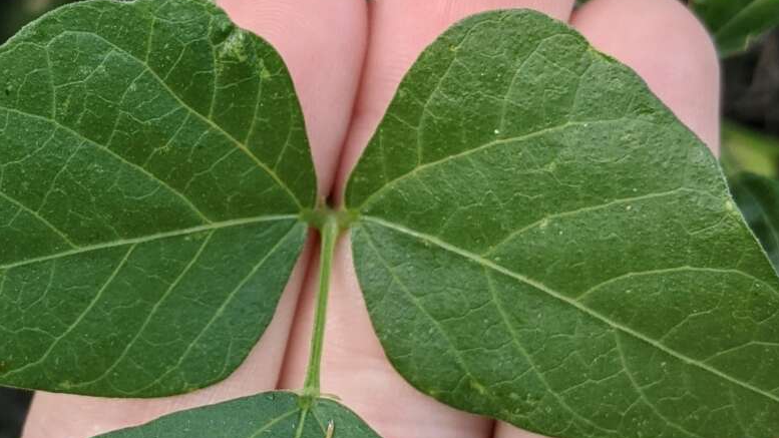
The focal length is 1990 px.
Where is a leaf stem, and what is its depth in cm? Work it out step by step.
Location: (321, 300)
Edges: (309, 398), (333, 209)
Apparent span = sqrt((333 - 309)**2 + (398 - 209)**2) = 191 px
Actual span ~ 1.7 cm
Depth = focal length * actual span / apparent span = 1990 * 1.7 / 191 = 17.7 cm
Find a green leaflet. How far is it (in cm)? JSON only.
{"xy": [72, 213], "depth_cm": 15.9}
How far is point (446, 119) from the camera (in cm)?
16.3
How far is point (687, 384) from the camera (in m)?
0.16
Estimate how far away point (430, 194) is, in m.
0.17
